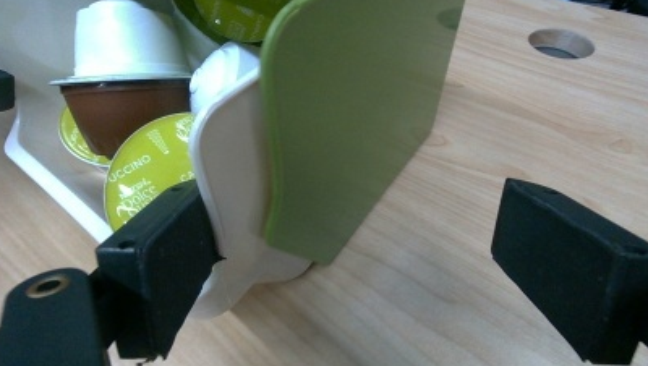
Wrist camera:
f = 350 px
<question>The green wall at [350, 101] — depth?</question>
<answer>about 113 millimetres</answer>
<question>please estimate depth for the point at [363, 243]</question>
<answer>about 182 millimetres</answer>
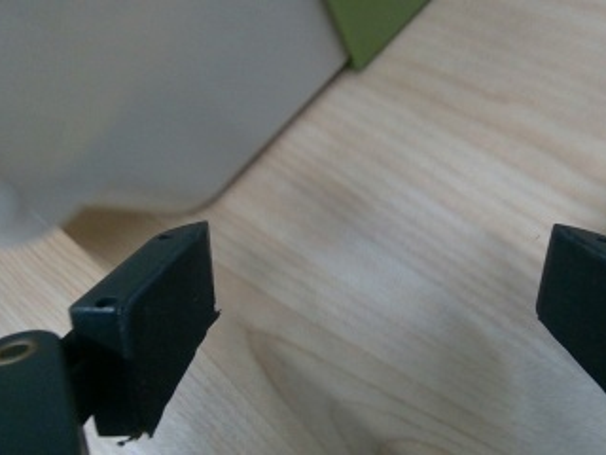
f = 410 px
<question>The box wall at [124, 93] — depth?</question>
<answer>about 95 millimetres</answer>
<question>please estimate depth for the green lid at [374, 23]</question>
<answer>about 158 millimetres</answer>
